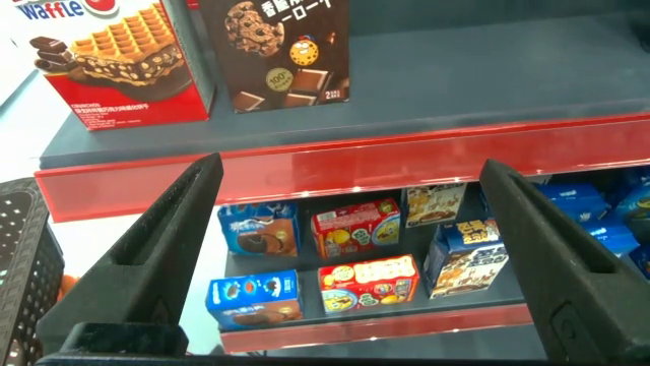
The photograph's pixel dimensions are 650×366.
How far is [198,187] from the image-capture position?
0.105 m

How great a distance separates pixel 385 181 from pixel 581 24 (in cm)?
25.7

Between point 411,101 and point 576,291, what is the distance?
0.191 metres

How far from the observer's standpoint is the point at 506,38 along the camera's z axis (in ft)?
0.982

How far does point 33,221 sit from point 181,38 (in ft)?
0.643

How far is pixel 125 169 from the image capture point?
22.5 centimetres

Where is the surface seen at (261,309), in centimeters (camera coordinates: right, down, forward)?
(-9.0, 17.8, 48.1)

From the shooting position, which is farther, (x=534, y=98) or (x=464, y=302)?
(x=464, y=302)

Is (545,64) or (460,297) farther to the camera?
(460,297)

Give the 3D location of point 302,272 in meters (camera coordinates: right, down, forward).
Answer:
(-0.037, 0.148, 0.572)

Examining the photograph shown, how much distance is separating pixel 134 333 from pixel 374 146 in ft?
0.607

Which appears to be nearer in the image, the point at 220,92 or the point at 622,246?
the point at 220,92

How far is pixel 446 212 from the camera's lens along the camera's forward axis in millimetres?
601

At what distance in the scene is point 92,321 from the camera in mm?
67

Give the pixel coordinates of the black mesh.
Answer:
(20,253)

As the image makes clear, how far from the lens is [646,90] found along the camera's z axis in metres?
0.236

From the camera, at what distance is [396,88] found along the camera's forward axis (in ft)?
0.842

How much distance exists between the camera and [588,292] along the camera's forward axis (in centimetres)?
7.4
